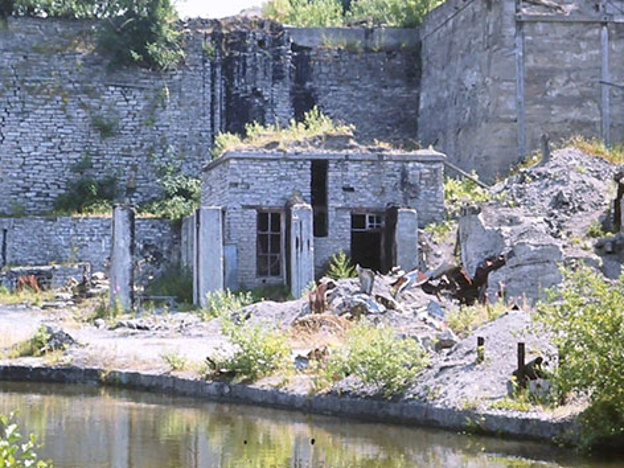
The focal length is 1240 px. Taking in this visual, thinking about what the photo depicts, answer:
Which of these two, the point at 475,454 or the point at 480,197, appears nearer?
the point at 475,454

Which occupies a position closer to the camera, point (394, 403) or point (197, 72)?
point (394, 403)

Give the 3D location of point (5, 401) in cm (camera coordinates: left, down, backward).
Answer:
(381, 208, -1536)

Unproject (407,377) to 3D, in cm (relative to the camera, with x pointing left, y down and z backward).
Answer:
(-106, 159, -1380)

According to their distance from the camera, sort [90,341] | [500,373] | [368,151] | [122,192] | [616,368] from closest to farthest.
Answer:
[616,368]
[500,373]
[90,341]
[368,151]
[122,192]

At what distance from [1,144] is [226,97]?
5968 mm

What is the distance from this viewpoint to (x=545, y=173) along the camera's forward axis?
79.3 feet

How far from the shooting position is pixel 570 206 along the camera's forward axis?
22.9 meters

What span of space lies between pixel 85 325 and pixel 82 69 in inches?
445

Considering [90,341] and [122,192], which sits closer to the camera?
[90,341]

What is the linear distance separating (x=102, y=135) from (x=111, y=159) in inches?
26.2

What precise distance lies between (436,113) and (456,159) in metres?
2.38

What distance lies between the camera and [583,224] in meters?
21.6

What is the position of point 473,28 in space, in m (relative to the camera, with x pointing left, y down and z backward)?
(-3.84, -4.87, -29.26)

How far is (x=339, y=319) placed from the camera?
18.3 meters

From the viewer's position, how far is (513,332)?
14459 millimetres

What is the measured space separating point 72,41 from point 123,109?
219 centimetres

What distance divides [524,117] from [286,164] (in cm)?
627

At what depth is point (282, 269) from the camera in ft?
80.5

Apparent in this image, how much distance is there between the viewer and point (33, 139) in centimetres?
3137

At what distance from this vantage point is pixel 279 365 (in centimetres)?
1546

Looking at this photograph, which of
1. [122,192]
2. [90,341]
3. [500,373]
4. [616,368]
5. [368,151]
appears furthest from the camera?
[122,192]

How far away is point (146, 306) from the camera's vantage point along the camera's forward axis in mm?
24094
